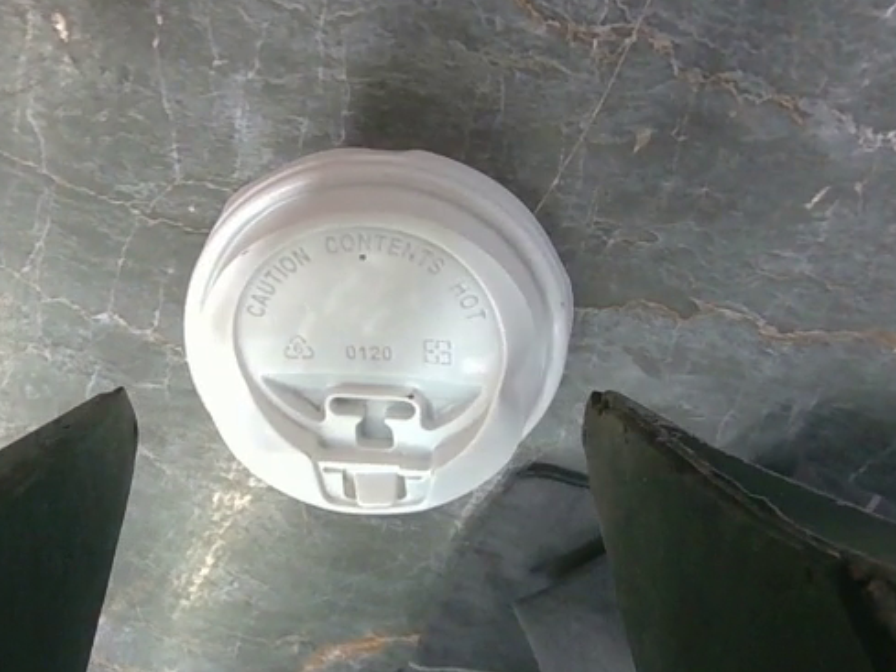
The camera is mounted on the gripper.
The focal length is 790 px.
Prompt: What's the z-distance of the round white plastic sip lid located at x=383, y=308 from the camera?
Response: Approximately 16.9cm

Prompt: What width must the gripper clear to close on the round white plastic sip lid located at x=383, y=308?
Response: Approximately 8.8cm

